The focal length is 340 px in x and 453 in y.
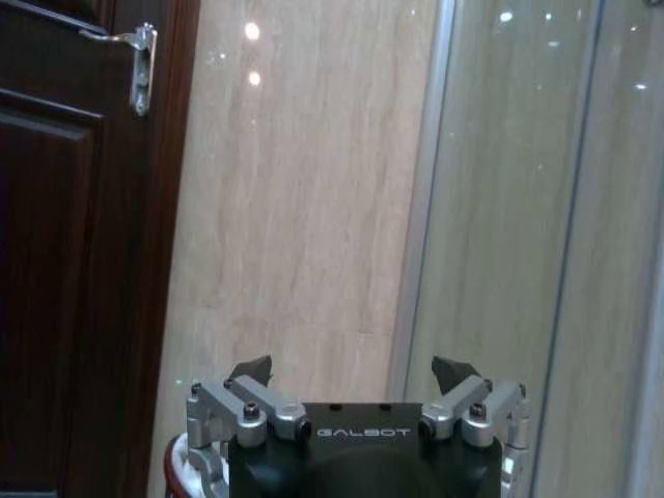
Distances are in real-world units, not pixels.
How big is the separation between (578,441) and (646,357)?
0.11 meters

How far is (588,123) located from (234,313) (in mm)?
653

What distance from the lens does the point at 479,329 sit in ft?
1.89

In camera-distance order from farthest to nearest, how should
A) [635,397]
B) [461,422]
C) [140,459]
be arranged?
1. [140,459]
2. [635,397]
3. [461,422]

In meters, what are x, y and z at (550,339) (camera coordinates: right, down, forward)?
(0.294, 0.087, 0.454)

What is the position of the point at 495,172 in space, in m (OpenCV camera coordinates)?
(0.283, -0.109, 0.590)

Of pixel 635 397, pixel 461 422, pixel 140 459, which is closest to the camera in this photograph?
pixel 461 422

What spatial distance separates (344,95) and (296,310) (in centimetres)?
37.6

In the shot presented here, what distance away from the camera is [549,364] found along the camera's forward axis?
449 millimetres

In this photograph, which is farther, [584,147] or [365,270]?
[365,270]

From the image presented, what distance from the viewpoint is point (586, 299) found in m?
0.42

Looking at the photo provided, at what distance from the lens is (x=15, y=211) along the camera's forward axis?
27.63 inches

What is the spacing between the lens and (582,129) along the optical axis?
44.8 cm

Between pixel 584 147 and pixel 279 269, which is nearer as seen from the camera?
pixel 584 147

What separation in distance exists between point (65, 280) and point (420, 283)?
780 millimetres

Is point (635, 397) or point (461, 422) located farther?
point (635, 397)

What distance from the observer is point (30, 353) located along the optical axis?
0.72m

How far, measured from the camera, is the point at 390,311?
79.1 centimetres

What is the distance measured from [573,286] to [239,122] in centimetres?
62.5

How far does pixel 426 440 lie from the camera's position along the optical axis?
13.5cm

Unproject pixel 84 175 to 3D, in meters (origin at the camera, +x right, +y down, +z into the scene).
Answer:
(-0.546, -0.129, 0.724)

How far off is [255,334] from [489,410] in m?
0.63

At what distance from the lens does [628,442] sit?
38.0cm
